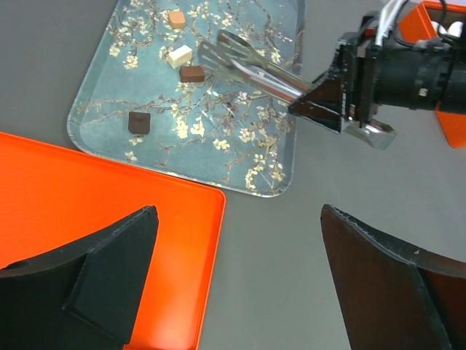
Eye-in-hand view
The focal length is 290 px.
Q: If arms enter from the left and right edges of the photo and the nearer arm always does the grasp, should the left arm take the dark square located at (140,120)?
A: yes
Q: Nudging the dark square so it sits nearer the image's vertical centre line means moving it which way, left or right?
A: right
